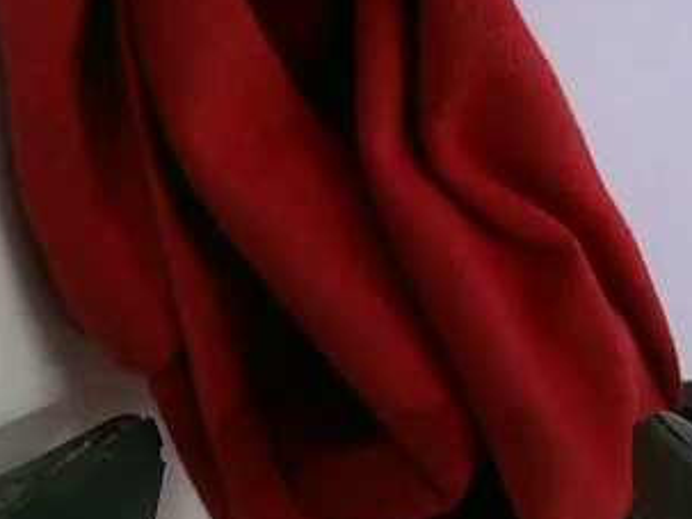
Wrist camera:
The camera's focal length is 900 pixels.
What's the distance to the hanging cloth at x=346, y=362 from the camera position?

146 mm

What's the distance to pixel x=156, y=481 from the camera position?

163 mm

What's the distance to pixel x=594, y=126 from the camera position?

793 mm

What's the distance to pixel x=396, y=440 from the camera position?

151 mm

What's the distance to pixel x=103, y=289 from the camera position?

140 mm

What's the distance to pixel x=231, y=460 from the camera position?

156 mm

